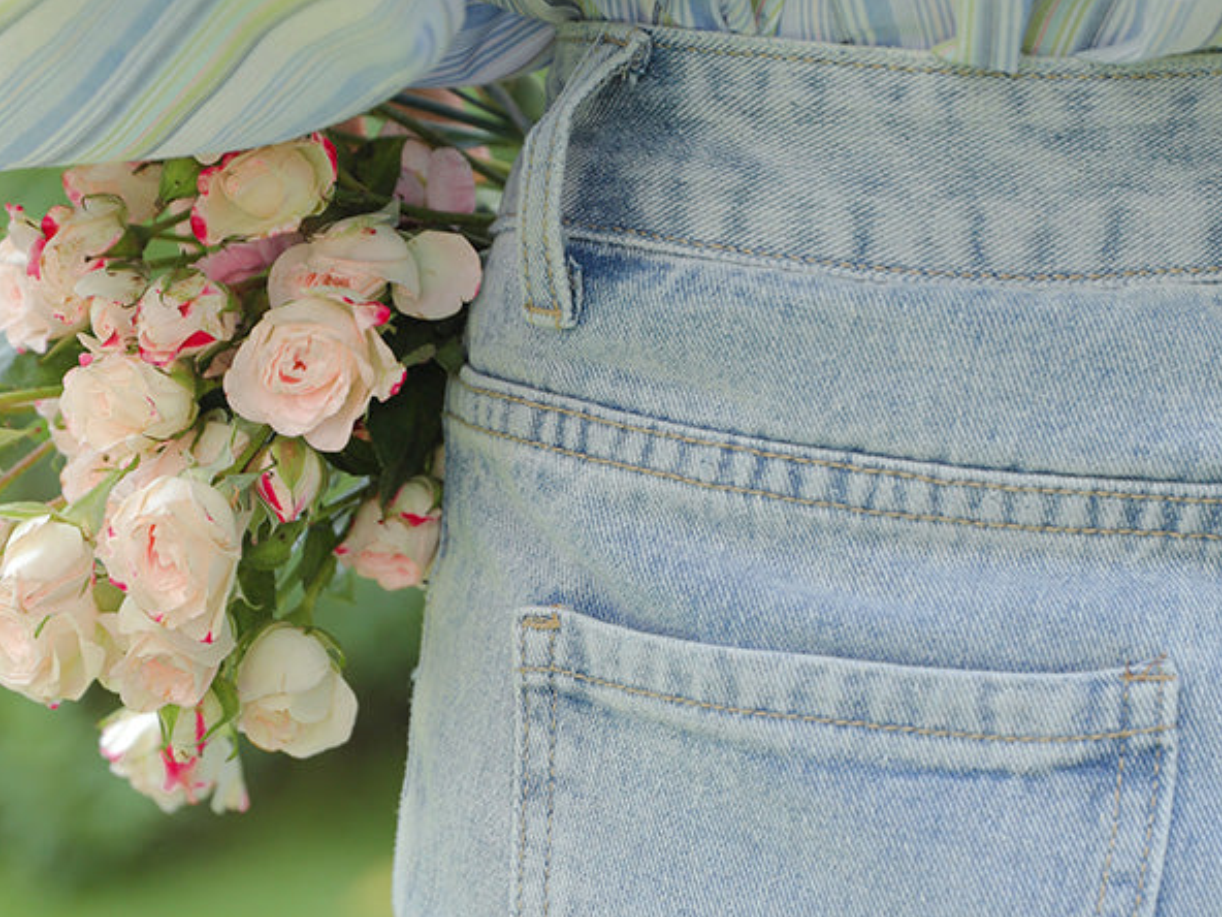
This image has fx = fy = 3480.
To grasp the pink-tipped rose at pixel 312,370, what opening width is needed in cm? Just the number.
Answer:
3.8
